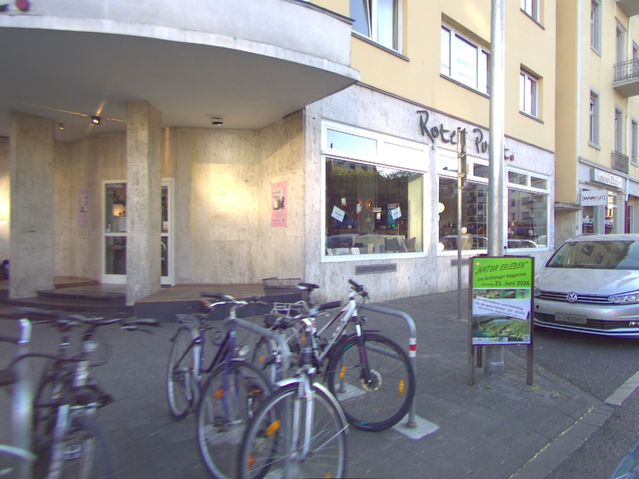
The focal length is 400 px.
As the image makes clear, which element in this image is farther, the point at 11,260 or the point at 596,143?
the point at 596,143

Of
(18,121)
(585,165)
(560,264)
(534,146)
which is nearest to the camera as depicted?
(560,264)

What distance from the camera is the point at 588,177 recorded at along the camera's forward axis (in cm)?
1592

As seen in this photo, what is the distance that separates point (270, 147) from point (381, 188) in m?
12.4

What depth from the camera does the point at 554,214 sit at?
52.4 feet

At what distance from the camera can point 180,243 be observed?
8.41 m

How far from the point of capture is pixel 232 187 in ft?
27.8

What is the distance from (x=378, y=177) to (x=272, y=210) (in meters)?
11.3

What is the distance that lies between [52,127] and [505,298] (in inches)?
397

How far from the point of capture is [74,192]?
9883mm

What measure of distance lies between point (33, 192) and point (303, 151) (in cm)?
519

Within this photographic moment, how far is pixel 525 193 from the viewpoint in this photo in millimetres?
14622

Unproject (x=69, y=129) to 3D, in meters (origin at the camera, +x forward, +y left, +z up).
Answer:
(8.86, 5.42, 2.30)

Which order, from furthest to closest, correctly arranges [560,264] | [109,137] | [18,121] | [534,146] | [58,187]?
[534,146] → [58,187] → [109,137] → [18,121] → [560,264]

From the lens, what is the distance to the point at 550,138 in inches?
537

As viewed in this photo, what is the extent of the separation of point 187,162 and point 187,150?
0.24 m

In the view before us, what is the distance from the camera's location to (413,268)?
9.02 meters

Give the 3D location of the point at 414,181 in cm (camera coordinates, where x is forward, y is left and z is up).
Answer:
(961, -234, 138)

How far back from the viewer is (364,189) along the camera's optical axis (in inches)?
614

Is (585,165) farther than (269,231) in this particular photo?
Yes

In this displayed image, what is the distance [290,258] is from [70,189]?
6294 mm

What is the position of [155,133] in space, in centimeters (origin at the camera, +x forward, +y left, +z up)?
(712, 289, 179)
